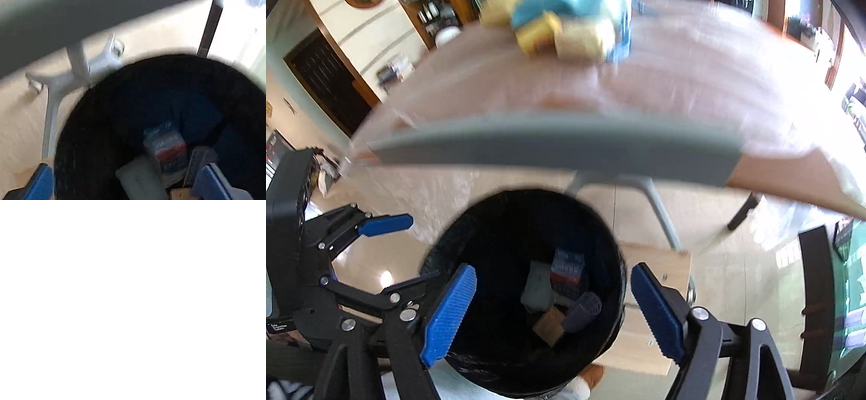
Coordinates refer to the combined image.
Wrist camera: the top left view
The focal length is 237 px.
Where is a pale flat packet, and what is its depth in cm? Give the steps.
Pixel: (141, 186)
Opposite edges: (126, 194), (158, 177)
Span in the image = sqrt((158 - 126)^2 + (194 - 177)^2) = 36 px
Real span: about 5.2 cm
Distance from the camera = focal length * real span / span in the image = 237 * 5.2 / 36 = 34.2 cm
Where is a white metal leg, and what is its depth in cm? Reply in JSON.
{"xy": [76, 62], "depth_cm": 69.3}
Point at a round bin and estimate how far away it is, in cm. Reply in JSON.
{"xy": [174, 178], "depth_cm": 32.5}
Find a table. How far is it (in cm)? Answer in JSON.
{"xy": [35, 12], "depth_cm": 8.6}
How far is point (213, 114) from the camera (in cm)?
27.0
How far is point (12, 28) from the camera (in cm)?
8.5
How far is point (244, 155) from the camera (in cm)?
25.2
